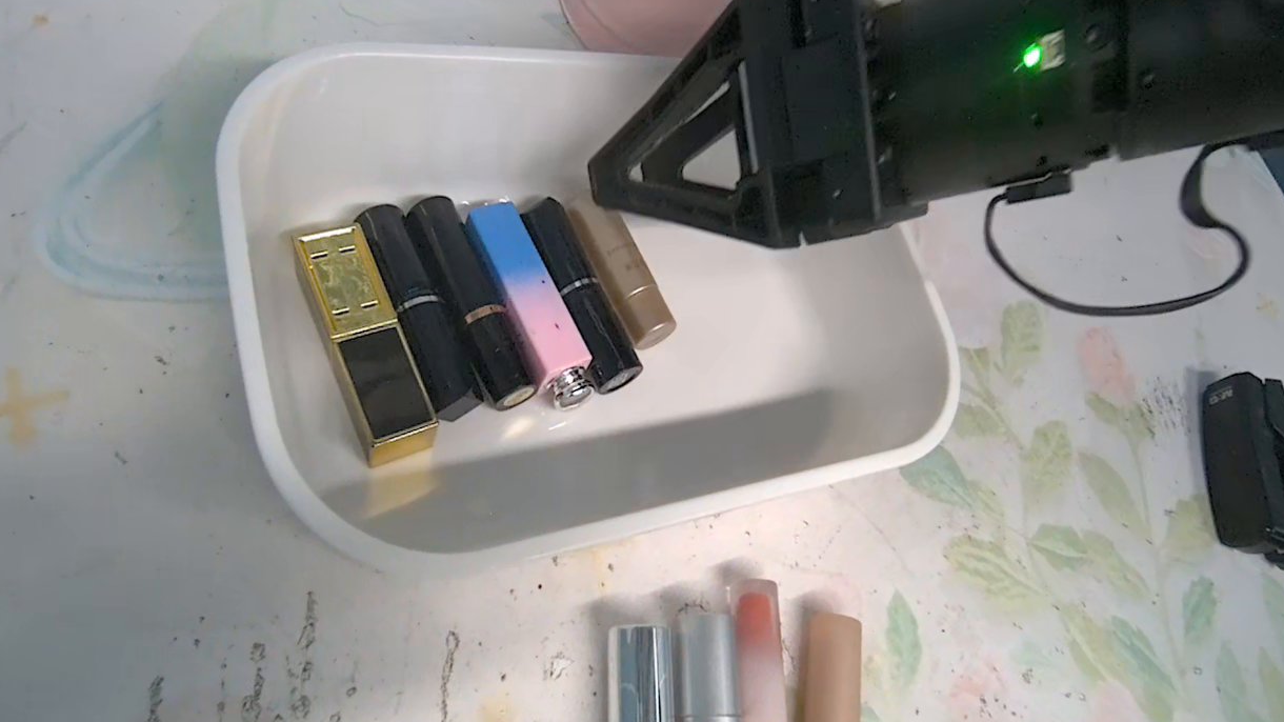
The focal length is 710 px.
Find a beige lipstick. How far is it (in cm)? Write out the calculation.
Location: (629, 272)
Endpoints: (586, 199), (658, 343)
Size in pixels = √((658 − 586)² + (343 − 199)²) = 161 px
True size ≈ 6.4 cm
Depth = focal length × true size / size in pixels = 710 × 6.4 / 161 = 28.2 cm
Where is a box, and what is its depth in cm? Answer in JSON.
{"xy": [421, 56], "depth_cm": 23.9}
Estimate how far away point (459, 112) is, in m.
0.261
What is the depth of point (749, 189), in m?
0.206
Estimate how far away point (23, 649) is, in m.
0.199
